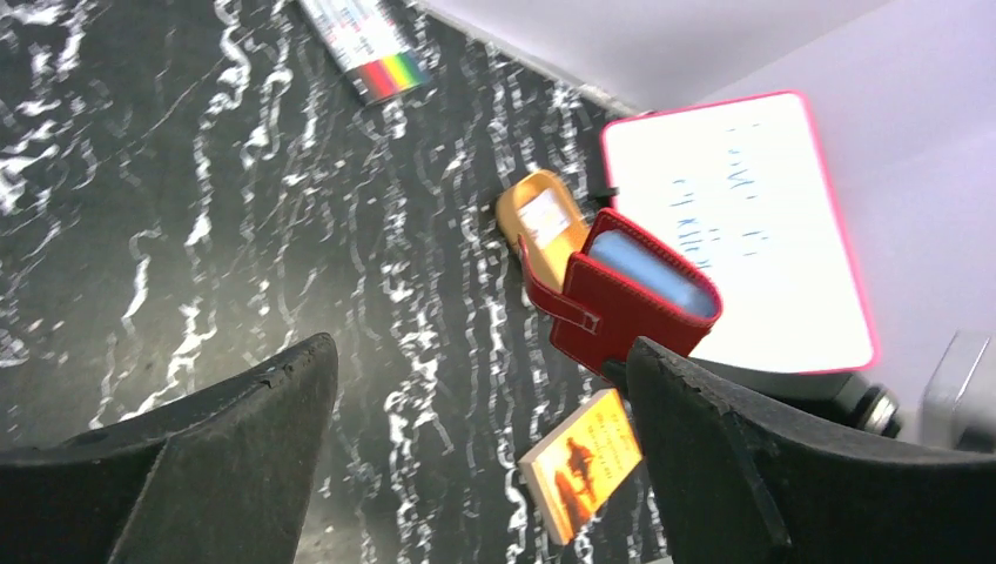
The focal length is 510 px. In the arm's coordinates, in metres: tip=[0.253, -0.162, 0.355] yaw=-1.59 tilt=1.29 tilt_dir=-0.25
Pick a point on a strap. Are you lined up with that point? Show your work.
Strap: pixel (565, 310)
Spot straight below the gripper: (212, 417)
Offset right in the picture ≈ 0.116 m
Offset up in the picture ≈ 0.049 m
Picture right, in the arm's axes = (cos(yaw), sin(yaw)) = (cos(-1.59), sin(-1.59)) = (-0.019, -1.000)
Picture up, in the arm's axes = (-sin(yaw), cos(yaw)) = (1.000, -0.019)
Move = offset right * picture right + offset up * picture up = 0.116 * (-0.019, -1.000) + 0.049 * (1.000, -0.019) = (0.047, -0.117) m
Goal = tip + move = (0.253, -0.162) + (0.047, -0.117) = (0.300, -0.279) m
Distance to move = sqrt(0.047^2 + (-0.117)^2) = 0.126 m
Lined up (within 0.02 m)? 0.126 >= 0.02, so no
